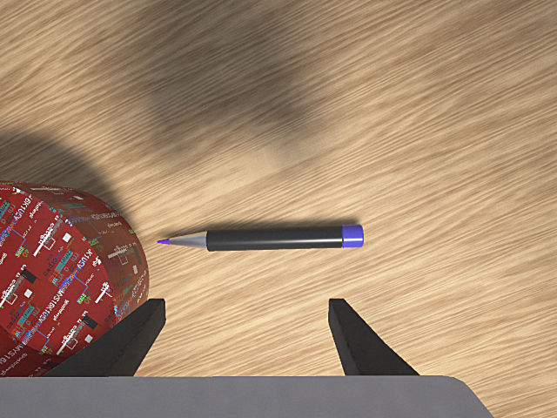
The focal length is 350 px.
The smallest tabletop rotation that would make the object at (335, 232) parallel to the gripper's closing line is 3 deg.
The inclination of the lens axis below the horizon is 79 deg.
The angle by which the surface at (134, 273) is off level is 80 deg.
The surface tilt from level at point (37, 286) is 0 deg.
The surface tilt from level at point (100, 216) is 80 deg.
